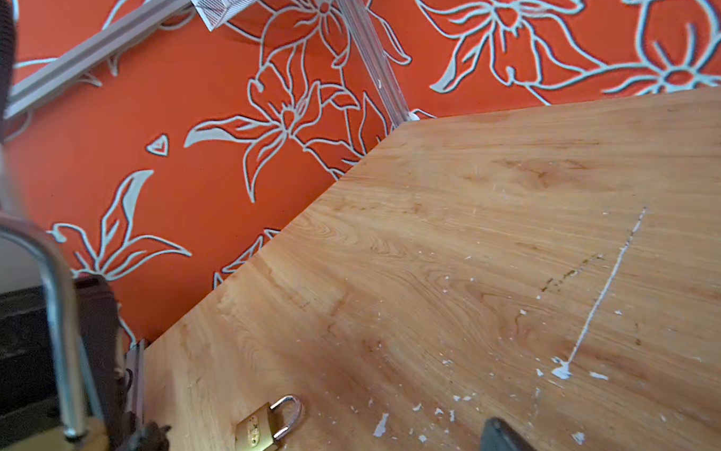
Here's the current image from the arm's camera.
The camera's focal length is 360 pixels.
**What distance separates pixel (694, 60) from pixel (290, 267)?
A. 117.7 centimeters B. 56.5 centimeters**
B

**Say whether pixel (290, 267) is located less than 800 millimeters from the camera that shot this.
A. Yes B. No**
A

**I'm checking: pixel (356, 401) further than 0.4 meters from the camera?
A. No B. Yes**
A

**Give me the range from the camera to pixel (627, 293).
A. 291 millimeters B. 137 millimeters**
A

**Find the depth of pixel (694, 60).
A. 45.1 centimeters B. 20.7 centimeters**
A

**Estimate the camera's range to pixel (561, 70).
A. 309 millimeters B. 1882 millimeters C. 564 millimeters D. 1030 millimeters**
C

